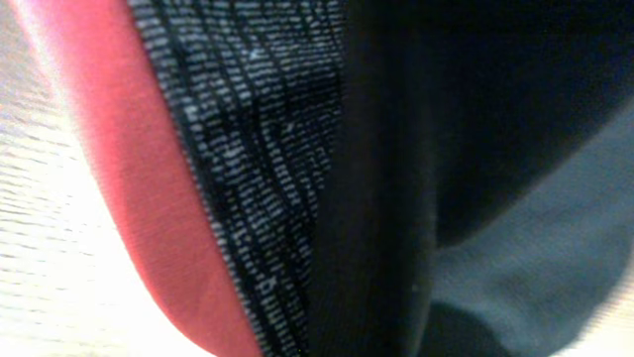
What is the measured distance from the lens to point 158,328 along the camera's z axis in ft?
0.53

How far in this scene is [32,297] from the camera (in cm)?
14.1

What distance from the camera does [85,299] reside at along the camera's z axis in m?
0.15

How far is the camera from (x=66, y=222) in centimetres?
13.2

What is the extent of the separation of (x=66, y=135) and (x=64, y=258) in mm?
56

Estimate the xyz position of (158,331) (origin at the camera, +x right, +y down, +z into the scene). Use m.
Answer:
(-0.082, 0.078, 0.163)

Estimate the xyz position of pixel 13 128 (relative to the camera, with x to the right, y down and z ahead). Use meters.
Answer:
(-0.111, -0.018, 0.115)

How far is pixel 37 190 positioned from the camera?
4.92 inches

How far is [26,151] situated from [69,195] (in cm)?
2.2

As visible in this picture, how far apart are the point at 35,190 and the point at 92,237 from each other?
28 mm

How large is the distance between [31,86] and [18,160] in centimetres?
2.9

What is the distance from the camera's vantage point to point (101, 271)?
0.14 meters

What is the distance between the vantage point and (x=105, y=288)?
147mm

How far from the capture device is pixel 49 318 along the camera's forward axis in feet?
0.48

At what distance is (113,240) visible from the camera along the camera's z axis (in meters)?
0.14

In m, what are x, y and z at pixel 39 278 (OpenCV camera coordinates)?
(-0.122, 0.043, 0.138)
